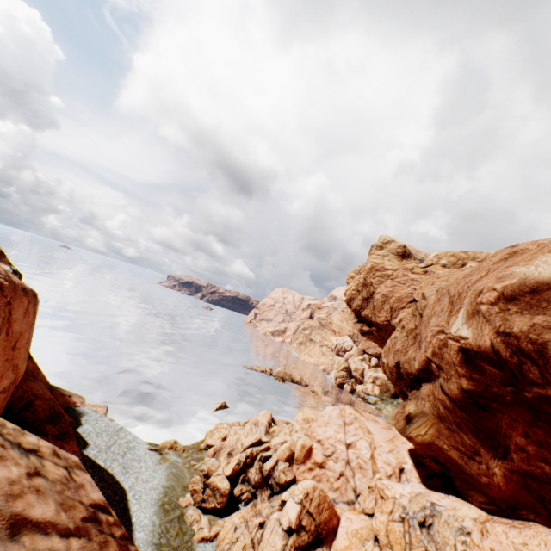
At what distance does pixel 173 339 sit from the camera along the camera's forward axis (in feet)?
244

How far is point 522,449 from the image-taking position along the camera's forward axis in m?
13.5

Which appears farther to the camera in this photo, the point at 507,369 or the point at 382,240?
the point at 382,240

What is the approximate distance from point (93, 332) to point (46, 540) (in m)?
66.9

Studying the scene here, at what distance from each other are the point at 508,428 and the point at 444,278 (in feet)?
41.5

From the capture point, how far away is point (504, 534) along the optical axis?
1334 cm

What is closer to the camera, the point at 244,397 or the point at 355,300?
the point at 244,397

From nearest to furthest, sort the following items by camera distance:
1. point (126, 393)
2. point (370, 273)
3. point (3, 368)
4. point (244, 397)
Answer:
point (3, 368) < point (126, 393) < point (244, 397) < point (370, 273)

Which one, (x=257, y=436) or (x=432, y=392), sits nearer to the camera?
(x=432, y=392)

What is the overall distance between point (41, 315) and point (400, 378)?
70448 mm

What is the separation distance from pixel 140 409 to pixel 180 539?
19.6 meters

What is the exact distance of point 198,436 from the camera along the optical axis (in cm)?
3353

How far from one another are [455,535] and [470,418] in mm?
6364

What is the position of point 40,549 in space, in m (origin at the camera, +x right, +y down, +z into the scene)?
(-2.71, 3.17, 3.18)

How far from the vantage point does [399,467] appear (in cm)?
2136

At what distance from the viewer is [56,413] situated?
71.5 feet

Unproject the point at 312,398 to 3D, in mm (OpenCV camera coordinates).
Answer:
(8594, 28152, 63219)

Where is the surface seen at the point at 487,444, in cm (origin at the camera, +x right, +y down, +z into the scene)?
(1128, 899, 1464)

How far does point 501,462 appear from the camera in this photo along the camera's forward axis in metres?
14.2

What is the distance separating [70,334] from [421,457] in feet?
198

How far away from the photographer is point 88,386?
36938 mm

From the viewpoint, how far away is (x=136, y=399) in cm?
3738

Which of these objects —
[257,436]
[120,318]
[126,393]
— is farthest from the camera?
[120,318]
